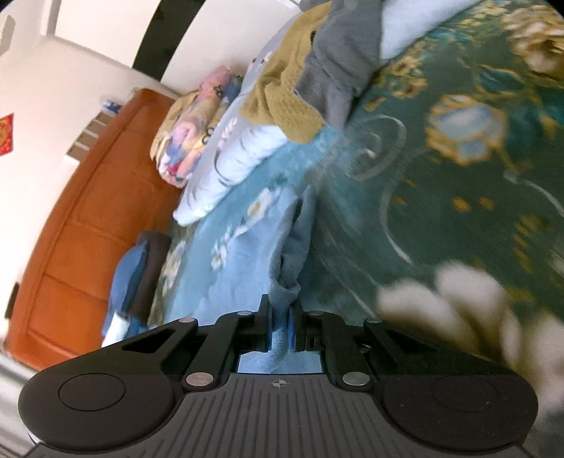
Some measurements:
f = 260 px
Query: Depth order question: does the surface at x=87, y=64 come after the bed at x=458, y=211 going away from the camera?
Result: yes
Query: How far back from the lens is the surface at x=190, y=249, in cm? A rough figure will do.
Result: 70 centimetres
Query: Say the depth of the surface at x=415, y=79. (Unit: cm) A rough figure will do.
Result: 21 centimetres
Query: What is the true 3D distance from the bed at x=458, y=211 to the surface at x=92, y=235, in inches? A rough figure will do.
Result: 50 inches
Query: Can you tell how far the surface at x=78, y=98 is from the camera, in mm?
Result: 1177 millimetres
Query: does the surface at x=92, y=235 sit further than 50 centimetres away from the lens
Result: yes
